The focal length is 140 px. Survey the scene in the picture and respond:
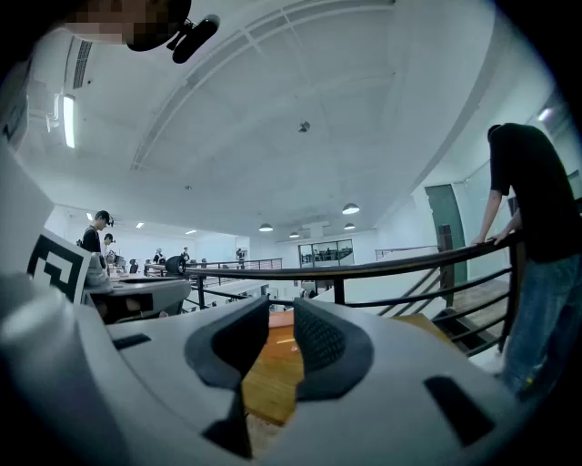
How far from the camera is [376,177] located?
3.352 metres

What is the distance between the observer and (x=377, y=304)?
0.617 meters

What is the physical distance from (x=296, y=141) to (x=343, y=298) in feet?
9.062

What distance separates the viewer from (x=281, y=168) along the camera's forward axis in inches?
121.72

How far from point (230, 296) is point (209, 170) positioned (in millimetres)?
2929

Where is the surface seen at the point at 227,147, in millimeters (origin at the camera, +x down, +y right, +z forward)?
(-1646, -1193, 2346)

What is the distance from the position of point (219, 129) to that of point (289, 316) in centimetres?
284.4

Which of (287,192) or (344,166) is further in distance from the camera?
(287,192)

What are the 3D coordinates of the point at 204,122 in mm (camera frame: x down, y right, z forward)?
(-1825, -1409, 1730)

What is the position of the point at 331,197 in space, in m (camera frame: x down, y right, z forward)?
(-1.127, 1.421, 4.345)

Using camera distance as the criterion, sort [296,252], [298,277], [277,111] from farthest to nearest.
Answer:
[296,252], [277,111], [298,277]

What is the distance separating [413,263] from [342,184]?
3675 millimetres

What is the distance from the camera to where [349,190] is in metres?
4.010

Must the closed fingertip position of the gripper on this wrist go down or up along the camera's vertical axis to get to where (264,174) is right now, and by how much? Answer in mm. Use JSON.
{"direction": "up", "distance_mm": 1449}

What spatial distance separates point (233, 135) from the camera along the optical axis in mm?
2116

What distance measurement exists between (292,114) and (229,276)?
2.533 m

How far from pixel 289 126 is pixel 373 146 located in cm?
188.6

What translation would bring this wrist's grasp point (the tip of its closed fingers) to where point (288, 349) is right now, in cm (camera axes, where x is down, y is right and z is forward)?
(35.7, 0.9, 28.2)

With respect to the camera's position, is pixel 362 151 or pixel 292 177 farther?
pixel 292 177

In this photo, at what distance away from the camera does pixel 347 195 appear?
424.4 centimetres

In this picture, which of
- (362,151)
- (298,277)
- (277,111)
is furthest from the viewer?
(362,151)

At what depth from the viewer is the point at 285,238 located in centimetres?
652.3

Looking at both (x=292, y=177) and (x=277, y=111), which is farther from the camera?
(x=292, y=177)

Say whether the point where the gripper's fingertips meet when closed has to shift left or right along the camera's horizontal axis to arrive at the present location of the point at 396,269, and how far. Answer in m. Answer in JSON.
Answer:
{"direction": "right", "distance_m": 0.547}

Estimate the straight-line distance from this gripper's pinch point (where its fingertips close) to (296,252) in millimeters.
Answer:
6444

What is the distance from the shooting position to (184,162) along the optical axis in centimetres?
237.5

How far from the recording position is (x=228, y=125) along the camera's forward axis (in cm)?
190.9
